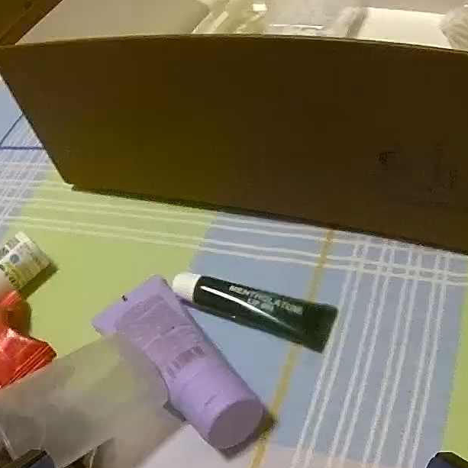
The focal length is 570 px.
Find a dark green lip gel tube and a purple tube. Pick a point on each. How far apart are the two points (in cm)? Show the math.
Dark green lip gel tube: pixel (298, 320), depth ≈ 26.8 cm
Purple tube: pixel (213, 399), depth ≈ 22.8 cm
Difference across the image ≈ 5.0 cm
Depth difference = 26.8 − 22.8 = 4.0 cm
Straight-line distance = √(difference across the image² + depth difference²) = √(5.0² + 4.0²) = 6.4 cm
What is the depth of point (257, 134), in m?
0.263
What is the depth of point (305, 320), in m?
0.268
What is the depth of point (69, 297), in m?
0.319
